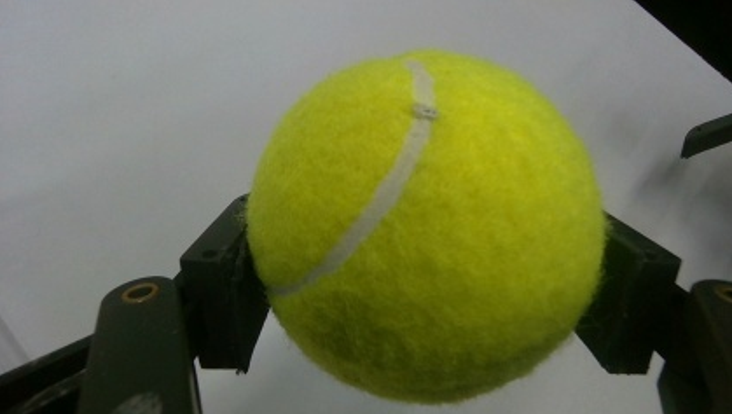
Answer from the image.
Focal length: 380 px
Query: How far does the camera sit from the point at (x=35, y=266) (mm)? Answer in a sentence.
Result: I'd say 173mm.
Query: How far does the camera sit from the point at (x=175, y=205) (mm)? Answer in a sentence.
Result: I'd say 199mm.
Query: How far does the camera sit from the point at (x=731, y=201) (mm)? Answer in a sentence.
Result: I'd say 321mm.
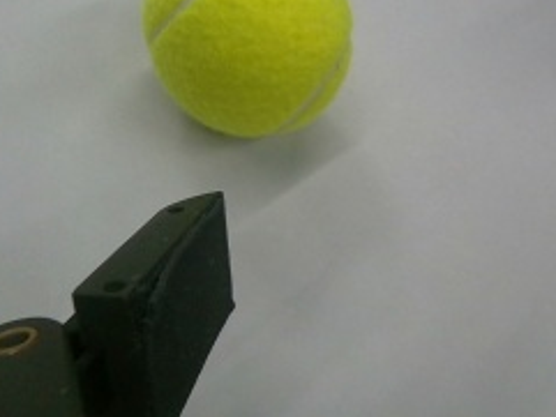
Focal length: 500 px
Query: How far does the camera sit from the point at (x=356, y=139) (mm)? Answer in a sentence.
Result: I'd say 202mm.
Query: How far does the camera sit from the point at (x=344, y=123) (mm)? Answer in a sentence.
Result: I'd say 205mm.
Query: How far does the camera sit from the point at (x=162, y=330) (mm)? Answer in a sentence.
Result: I'd say 75mm.
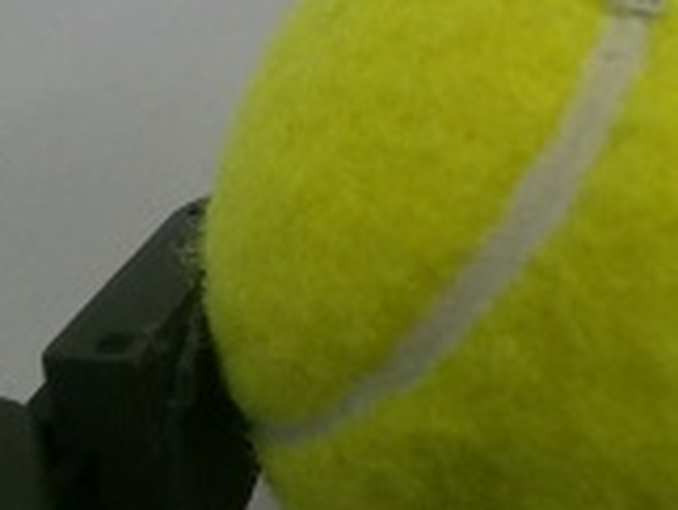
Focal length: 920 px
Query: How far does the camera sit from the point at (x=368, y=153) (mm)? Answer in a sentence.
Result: I'd say 61mm.
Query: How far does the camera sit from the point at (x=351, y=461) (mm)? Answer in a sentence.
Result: I'd say 64mm.
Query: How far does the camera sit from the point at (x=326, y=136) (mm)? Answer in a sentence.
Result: I'd say 64mm.
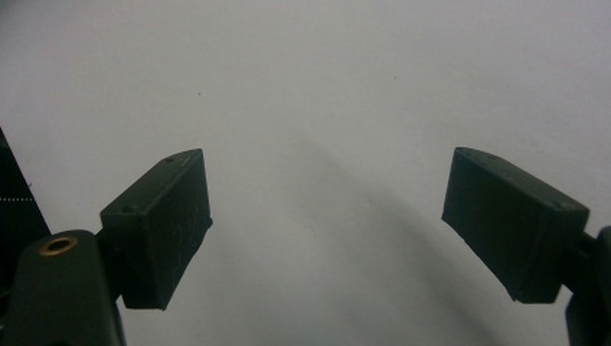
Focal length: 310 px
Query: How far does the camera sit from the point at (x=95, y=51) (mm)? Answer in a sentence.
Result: I'd say 227mm.
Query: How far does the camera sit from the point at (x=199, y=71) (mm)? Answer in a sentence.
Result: I'd say 194mm.
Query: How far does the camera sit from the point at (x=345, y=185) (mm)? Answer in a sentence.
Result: I'd say 143mm.
